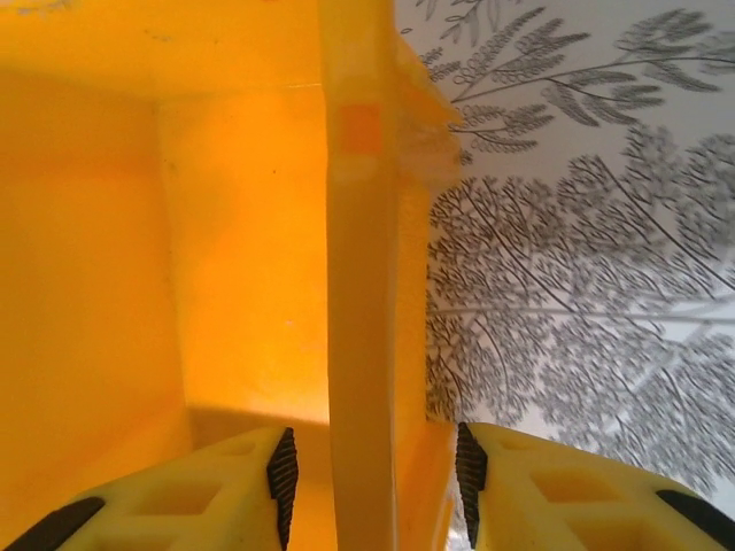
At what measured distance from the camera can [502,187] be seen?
0.432ft

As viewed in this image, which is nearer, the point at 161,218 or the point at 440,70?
the point at 440,70

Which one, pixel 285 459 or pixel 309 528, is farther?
pixel 309 528

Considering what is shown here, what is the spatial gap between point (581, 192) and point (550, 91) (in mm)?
29

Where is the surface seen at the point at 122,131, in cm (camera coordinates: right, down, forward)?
(-8.2, -4.7, 14.6)

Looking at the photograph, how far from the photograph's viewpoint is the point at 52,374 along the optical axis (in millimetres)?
131

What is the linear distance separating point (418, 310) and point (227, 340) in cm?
7.6

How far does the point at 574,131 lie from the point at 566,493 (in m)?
0.09

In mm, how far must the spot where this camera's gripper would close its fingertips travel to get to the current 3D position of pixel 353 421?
26

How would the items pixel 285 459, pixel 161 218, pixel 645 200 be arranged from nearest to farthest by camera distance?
pixel 285 459
pixel 645 200
pixel 161 218

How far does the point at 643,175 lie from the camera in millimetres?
120

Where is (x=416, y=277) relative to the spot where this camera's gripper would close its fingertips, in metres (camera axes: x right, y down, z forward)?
(0.012, -0.035, 0.041)

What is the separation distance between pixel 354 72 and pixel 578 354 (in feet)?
0.36

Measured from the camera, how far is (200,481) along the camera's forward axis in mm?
69

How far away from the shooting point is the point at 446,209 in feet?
0.45

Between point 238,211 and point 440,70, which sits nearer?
point 440,70

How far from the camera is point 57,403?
13.3 cm

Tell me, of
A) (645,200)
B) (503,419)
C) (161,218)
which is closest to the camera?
(645,200)

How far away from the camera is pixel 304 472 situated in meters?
0.17

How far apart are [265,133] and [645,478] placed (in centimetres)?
13.6

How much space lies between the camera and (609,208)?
0.406ft

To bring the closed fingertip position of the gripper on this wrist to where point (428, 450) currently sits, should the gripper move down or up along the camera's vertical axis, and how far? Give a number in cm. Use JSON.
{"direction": "down", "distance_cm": 2.0}

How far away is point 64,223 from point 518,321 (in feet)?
0.46

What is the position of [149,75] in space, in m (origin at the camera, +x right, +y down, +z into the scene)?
(-0.062, -0.056, 0.124)

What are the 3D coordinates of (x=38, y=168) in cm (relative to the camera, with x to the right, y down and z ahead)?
(-9.2, -3.0, 12.3)

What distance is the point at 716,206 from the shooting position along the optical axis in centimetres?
11.6

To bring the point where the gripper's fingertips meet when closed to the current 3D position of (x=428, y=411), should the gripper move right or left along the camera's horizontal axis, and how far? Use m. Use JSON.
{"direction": "right", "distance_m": 0.019}
